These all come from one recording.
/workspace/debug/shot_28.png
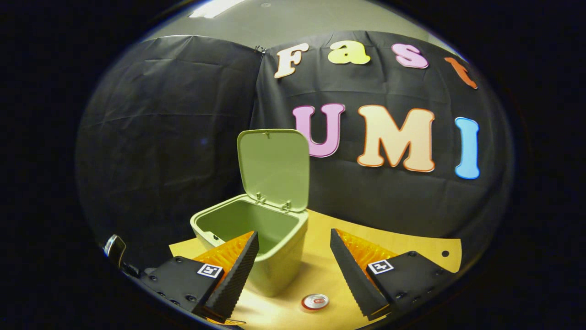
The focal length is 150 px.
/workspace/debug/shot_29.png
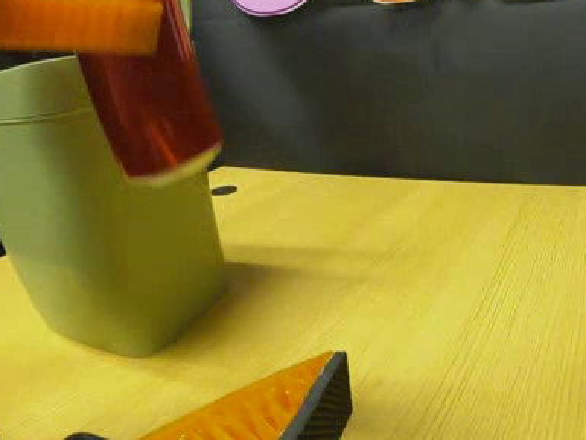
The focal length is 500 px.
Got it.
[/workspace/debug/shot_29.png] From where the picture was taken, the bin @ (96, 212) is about 36.7 cm away.
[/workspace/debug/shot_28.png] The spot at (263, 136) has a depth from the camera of 25.7 cm.
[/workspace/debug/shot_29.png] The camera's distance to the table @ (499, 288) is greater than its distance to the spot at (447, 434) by 16.0 cm.
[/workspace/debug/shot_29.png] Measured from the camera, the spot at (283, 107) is 95.0 cm away.
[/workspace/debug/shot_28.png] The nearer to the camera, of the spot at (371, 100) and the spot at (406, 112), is the spot at (406, 112).
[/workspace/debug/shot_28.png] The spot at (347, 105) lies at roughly 57.4 cm from the camera.
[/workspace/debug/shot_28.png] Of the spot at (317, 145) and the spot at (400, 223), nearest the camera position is the spot at (400, 223).
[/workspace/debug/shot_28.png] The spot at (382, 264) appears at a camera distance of 6.6 cm.
